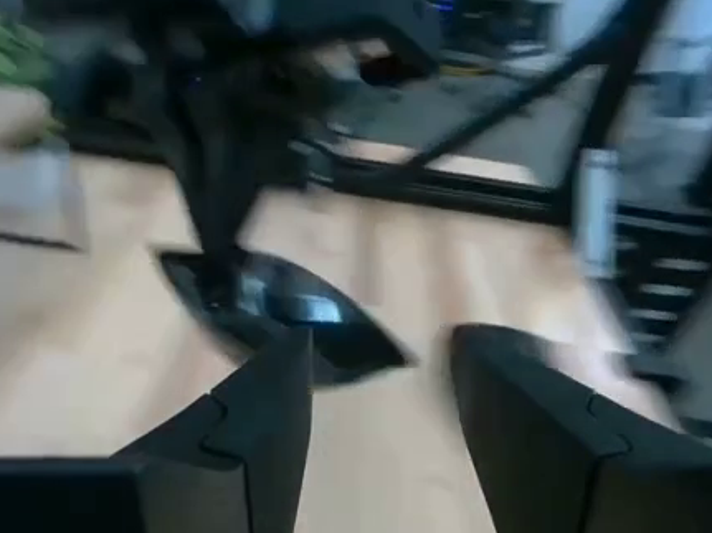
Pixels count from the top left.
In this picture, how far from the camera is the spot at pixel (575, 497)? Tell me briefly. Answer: Somewhere near 6.4 cm.
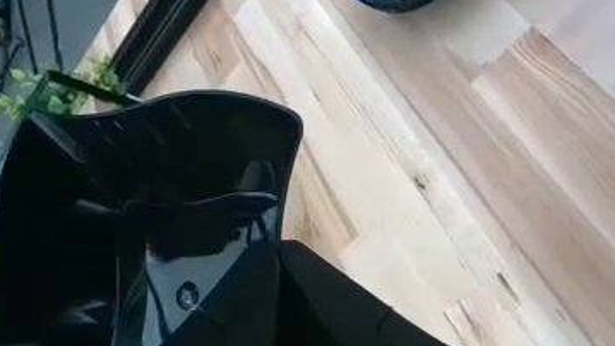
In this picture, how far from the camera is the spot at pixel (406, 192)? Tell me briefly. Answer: Somewhere near 35.4 cm.
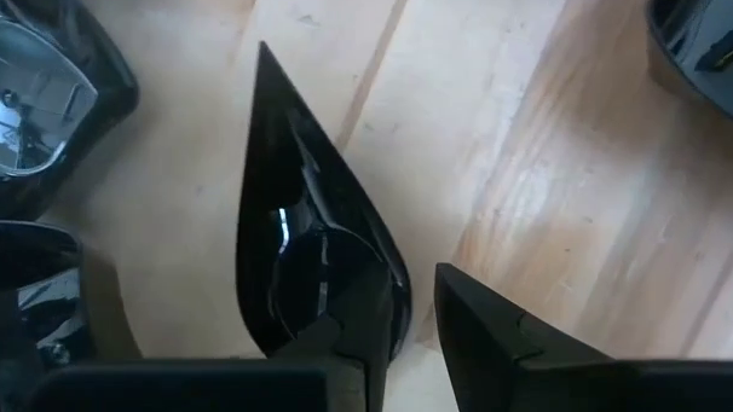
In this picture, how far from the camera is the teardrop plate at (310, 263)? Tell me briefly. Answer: Somewhere near 10.9 cm.
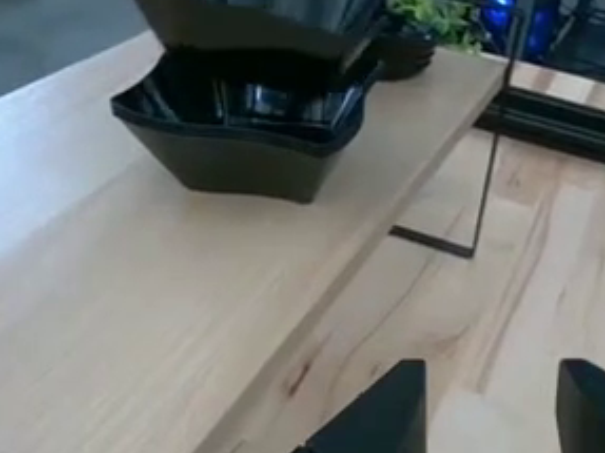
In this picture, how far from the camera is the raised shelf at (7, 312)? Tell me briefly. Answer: Somewhere near 23.3 cm.
